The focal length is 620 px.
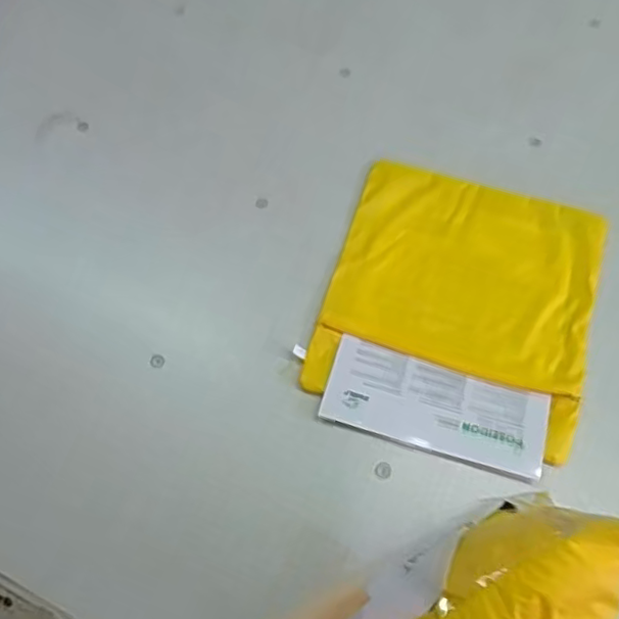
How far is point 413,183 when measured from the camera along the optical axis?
729 mm

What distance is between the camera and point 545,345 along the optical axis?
0.635 m

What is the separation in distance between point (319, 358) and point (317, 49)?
45.3 centimetres

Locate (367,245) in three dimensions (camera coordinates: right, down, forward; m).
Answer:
(0.062, -0.067, 0.687)

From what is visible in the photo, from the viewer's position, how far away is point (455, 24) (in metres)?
0.873

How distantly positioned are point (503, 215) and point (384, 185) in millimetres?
135

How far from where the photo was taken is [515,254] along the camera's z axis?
68.5 cm

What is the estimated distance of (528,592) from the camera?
227 millimetres

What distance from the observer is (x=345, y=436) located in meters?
0.588

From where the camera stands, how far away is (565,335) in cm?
64.1

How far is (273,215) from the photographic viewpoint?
2.344 ft

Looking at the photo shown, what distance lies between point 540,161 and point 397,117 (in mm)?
177

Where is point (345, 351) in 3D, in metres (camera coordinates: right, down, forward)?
(0.035, 0.044, 0.620)

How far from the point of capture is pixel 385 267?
67.5 centimetres

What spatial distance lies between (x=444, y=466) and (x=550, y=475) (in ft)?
0.307

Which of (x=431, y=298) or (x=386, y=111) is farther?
(x=386, y=111)

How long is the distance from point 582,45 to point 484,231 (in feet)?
1.096

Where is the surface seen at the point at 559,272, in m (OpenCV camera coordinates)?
(0.262, -0.036, 0.673)

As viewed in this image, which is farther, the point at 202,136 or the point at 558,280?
the point at 202,136

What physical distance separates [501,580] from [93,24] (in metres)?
0.854
